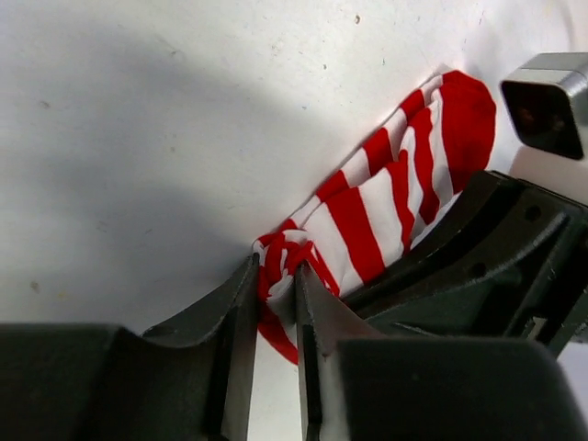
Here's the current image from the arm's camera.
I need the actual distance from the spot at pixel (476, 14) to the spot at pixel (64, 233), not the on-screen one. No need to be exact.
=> 21 cm.
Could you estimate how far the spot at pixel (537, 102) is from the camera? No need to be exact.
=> 17 cm.
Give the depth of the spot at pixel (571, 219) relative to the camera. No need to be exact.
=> 14 cm.
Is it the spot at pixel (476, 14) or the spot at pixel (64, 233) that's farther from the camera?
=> The spot at pixel (476, 14).
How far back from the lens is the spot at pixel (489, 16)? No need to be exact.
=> 19 cm.
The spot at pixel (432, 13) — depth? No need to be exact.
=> 16 cm.
